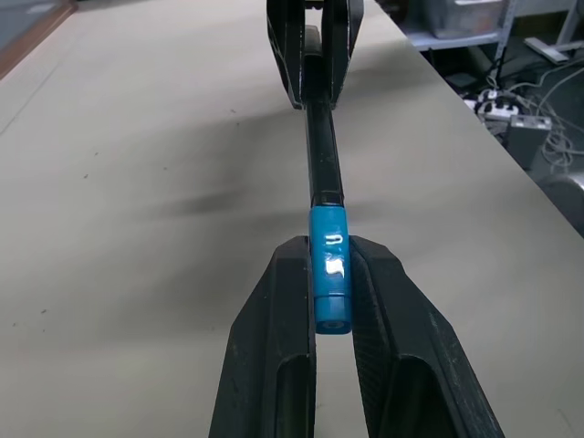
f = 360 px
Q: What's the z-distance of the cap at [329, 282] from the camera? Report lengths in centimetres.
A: 8.7
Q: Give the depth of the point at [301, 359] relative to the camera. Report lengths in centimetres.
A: 5.9
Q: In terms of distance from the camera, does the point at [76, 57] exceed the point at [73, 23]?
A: No.
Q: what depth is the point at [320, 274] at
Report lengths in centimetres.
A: 8.9
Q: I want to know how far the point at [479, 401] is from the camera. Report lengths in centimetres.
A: 5.6
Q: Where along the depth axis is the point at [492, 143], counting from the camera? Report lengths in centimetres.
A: 22.8
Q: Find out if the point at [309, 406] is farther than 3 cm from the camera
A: Yes.
